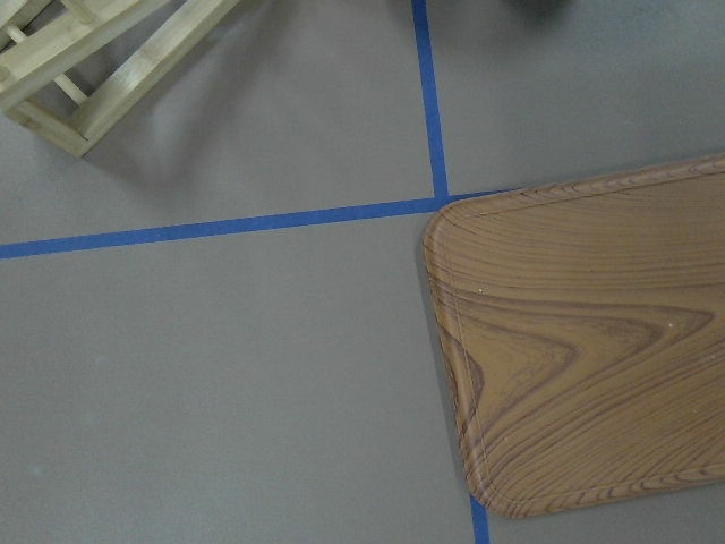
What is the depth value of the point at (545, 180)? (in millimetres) 374 millimetres
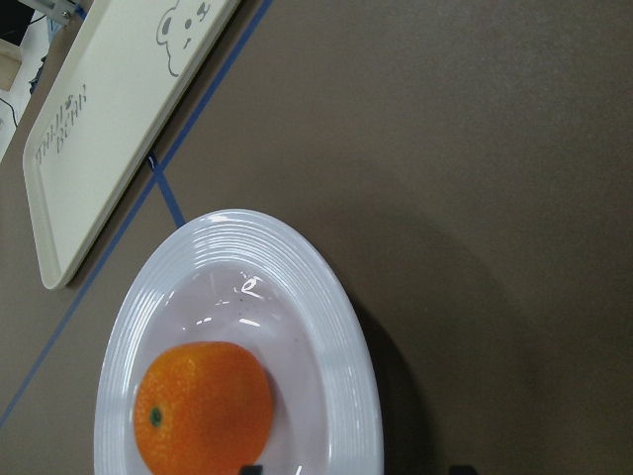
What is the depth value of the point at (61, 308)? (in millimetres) 455 millimetres
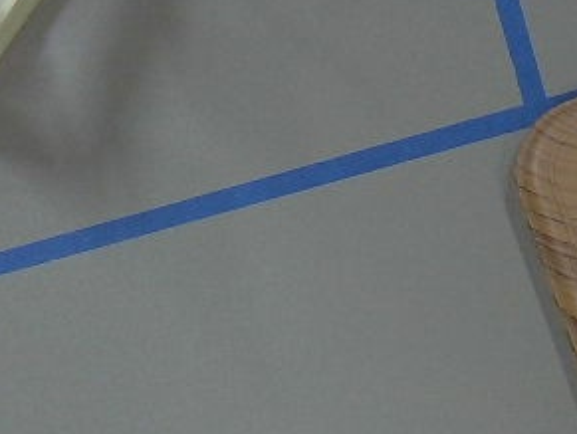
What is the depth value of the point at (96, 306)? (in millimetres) 416 millimetres
